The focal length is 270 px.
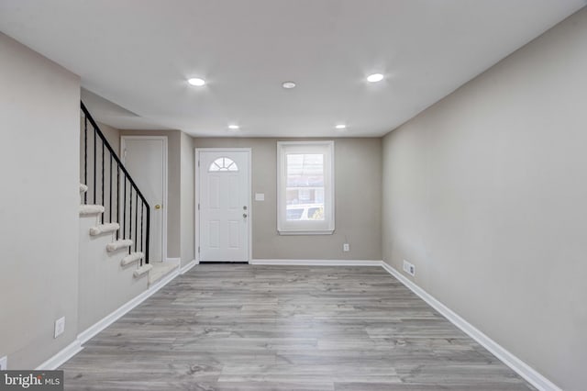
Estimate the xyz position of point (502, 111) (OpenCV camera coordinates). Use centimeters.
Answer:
(168, -67, 214)

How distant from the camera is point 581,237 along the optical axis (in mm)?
1566

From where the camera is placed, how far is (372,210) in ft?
16.2

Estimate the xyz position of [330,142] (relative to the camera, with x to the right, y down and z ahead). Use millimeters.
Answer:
(687, -976, 4922)

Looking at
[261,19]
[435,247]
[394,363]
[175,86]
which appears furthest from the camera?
[435,247]

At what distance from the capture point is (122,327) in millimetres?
2680

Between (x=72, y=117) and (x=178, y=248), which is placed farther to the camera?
(x=178, y=248)

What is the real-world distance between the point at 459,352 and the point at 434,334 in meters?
0.30

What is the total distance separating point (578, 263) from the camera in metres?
1.59

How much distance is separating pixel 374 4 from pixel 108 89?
8.45 feet

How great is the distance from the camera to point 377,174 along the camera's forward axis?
16.2 feet

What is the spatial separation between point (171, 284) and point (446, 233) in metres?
3.70

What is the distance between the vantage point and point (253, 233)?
16.3ft

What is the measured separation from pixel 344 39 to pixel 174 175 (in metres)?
3.56

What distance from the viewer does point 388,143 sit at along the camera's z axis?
463 centimetres

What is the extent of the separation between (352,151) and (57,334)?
453 cm

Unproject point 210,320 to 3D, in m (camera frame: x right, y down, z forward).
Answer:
(-0.88, 1.32, 2.81)

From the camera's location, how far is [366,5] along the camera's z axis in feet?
4.83

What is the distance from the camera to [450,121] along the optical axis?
282 centimetres

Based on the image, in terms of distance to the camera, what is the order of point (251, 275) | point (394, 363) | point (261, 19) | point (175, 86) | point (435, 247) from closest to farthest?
point (261, 19) < point (394, 363) < point (175, 86) < point (435, 247) < point (251, 275)

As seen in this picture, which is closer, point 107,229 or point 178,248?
point 107,229

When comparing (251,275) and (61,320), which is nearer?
(61,320)

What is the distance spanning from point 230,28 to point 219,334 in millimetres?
2543
